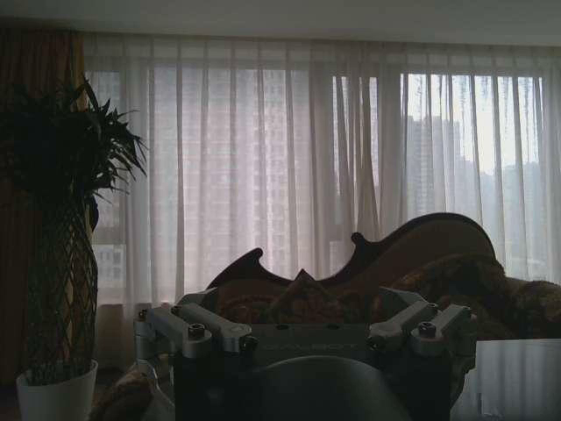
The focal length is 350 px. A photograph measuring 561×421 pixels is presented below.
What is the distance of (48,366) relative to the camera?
5.278ft

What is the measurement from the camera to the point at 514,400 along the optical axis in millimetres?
429

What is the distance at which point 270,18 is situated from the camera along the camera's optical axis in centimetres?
210.9

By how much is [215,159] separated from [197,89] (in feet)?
1.699

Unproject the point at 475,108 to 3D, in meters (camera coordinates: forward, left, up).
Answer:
(2.604, -1.482, 0.799)

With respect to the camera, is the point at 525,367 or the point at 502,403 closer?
the point at 502,403

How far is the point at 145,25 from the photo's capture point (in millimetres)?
2204

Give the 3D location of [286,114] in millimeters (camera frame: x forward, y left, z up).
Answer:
(2493, -36, 715)

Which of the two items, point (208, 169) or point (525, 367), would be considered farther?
point (208, 169)

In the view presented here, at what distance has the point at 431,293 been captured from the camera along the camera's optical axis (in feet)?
5.312

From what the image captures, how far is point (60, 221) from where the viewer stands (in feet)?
5.310

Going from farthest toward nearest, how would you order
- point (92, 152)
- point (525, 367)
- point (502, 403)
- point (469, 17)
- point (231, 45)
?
point (231, 45) → point (469, 17) → point (92, 152) → point (525, 367) → point (502, 403)

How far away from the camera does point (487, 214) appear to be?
2.575 meters

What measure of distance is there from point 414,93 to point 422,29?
0.469m

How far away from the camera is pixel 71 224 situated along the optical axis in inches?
64.98

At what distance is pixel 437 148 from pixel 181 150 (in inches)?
74.44

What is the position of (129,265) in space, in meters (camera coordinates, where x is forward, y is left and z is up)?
(2.375, 1.053, -0.361)

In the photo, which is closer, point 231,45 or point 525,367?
point 525,367

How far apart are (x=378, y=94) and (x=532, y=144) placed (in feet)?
4.149

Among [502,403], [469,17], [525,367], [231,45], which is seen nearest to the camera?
[502,403]

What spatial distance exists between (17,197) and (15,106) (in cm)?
89.2

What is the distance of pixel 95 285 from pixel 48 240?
1.030 feet

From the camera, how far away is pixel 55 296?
1657mm
